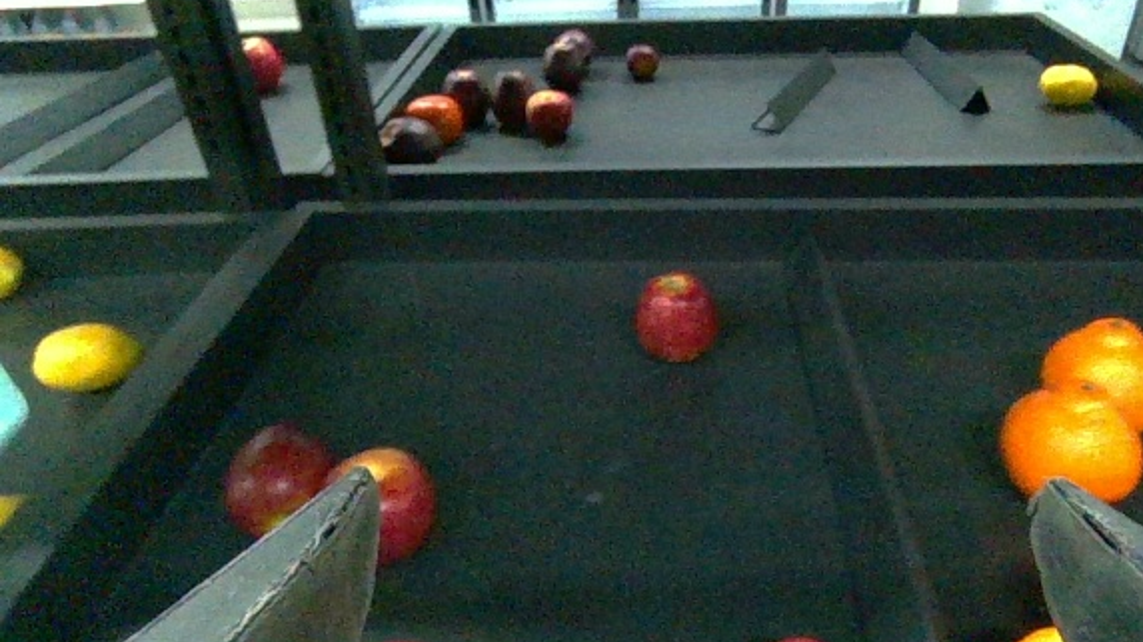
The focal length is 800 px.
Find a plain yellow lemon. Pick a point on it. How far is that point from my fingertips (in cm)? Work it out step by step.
Where the fingertips would meet: pixel (702, 502), depth ≈ 10.0 cm
Plain yellow lemon: pixel (84, 357), depth ≈ 76.1 cm
Forward = object depth - fingertip depth = 76.1 - 10.0 = 66.1 cm
Right of the fingertips ≈ -54.4 cm
Down from the fingertips ≈ 1.0 cm
Straight-line distance = √(forward² + right² + down²) = √(66.1² + (-54.4)² + 1.0²) = 85.6 cm
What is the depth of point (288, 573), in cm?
7.7
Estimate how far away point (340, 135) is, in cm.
94.1
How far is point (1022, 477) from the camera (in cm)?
60.0
